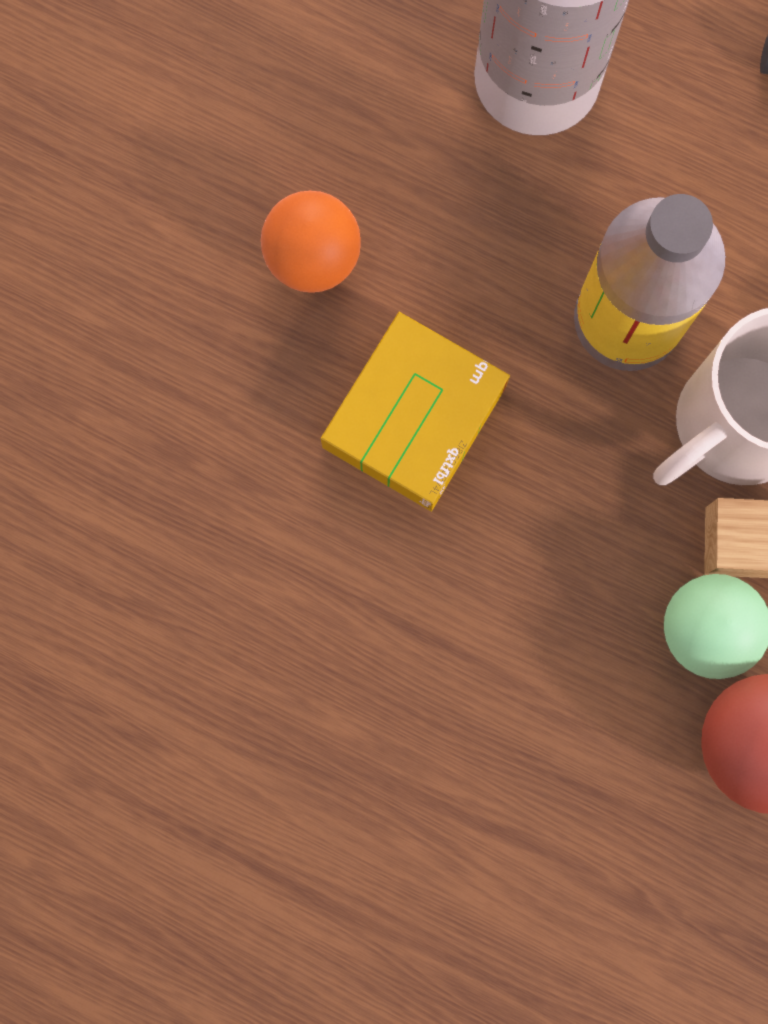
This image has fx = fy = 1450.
Q: Calculate the distance from the point at (643, 348) to the ball at pixel (717, 626).
A: Best guess: 0.157 meters.
Q: How far does the point at (752, 502) lie from the point of view of this shot?
A: 0.793 meters from the camera.
Q: Depth to the ball at pixel (717, 626), please.
A: Looks like 0.758 meters.
Q: Please report the distance between the lens and the point at (28, 698).
A: Depth: 0.807 meters.
Q: Check whether the distance from the camera to the bottle at pixel (649, 281) exceeds 1 meter. Yes or no?
A: No
Q: Need depth of the mug at pixel (712, 417) from the camera.
A: 0.757 meters.
Q: what's the real distance the mug at pixel (712, 417) to the bottle at pixel (649, 281)
A: They're about 0.085 meters apart.
Q: In this picture, how far from the camera is the point at (643, 348)?
A: Estimated at 0.791 meters.
